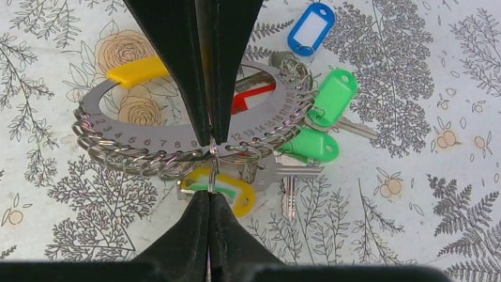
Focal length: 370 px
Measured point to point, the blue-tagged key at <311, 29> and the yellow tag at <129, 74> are 134 millimeters apart.
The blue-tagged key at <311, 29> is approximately 21 millimeters in width.
